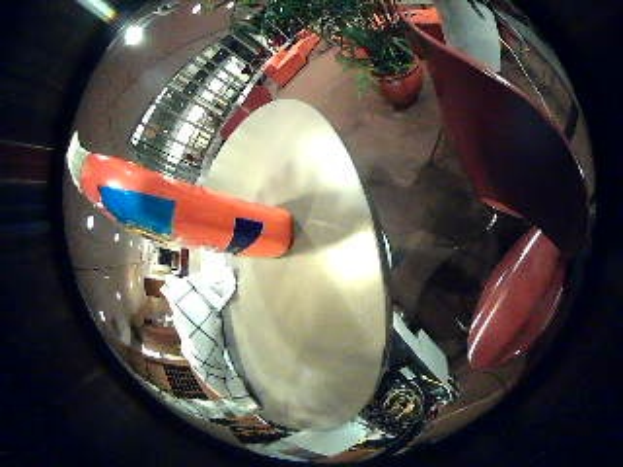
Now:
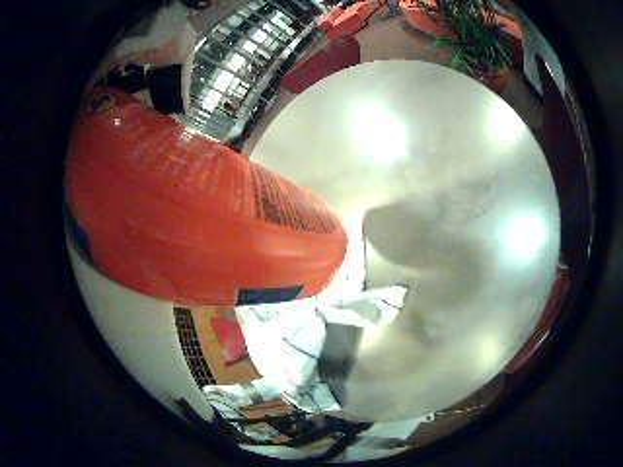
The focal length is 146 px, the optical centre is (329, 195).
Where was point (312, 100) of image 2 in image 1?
[223, 149]
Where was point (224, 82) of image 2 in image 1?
[186, 134]
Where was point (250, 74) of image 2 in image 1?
[209, 125]
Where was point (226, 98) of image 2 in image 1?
[189, 149]
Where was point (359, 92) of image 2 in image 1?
[239, 138]
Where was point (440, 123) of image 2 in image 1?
[258, 145]
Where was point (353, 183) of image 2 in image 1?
hidden
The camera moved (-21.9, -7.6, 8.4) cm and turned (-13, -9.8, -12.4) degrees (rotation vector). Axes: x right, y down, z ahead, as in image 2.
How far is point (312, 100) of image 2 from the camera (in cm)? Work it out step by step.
Same point in image 1: (223, 149)
Lens distortion: too large to triangulate
Depth ≈ 39.3 cm
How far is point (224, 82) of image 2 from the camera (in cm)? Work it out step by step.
Same point in image 1: (186, 134)
Lens distortion: too large to triangulate
Depth ≈ 301.1 cm
